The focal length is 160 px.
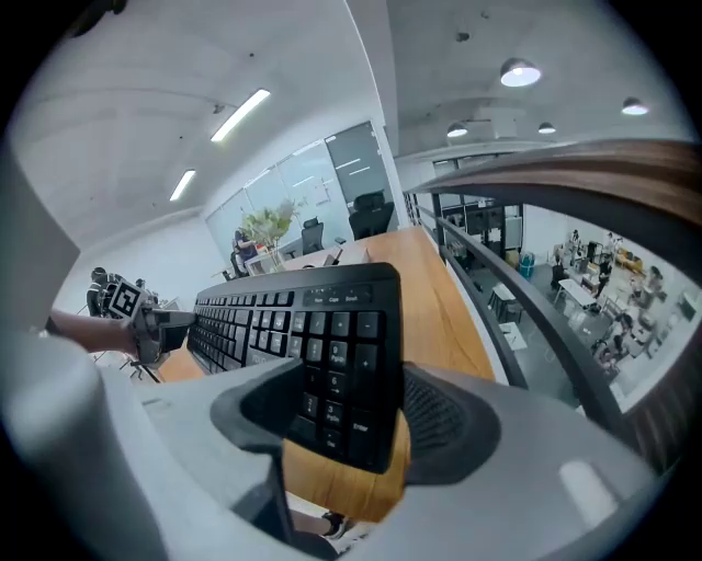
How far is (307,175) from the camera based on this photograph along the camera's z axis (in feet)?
9.727

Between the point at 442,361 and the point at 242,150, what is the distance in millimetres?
4907

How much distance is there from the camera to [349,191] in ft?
9.692

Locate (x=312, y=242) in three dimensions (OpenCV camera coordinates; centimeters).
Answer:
(-73.4, -67.1, 287.3)

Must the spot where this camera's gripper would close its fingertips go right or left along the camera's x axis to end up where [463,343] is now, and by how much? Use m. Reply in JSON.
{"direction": "right", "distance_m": 0.173}

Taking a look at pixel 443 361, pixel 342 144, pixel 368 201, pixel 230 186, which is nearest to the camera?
pixel 443 361

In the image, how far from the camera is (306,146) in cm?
266.4

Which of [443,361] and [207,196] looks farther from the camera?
[207,196]

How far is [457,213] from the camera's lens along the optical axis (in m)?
5.378

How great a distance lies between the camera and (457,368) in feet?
0.607

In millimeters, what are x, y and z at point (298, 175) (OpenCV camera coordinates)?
(-1118, -2156, 2997)

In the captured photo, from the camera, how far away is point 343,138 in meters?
2.487

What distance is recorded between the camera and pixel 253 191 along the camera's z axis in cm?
335.9

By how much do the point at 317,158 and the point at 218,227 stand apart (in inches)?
148.81

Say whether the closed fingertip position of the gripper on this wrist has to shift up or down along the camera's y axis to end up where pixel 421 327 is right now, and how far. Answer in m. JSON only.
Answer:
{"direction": "down", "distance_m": 0.029}

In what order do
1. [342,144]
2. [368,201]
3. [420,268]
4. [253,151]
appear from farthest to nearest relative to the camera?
[253,151]
[342,144]
[368,201]
[420,268]

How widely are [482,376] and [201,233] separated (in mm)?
6599

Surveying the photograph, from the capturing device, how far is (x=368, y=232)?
5.737ft

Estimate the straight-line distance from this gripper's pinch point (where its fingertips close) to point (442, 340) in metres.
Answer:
0.198

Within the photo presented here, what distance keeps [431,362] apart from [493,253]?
373 millimetres

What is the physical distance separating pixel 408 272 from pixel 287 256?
2.955 meters

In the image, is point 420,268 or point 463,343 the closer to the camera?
point 463,343

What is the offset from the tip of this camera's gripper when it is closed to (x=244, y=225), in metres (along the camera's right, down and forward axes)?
(-0.270, -0.193, 0.258)

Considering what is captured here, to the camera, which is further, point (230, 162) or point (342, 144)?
point (230, 162)

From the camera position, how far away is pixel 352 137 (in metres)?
2.447

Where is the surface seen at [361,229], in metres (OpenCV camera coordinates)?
(0.087, -0.530, 1.686)

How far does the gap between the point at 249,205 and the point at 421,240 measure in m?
4.451
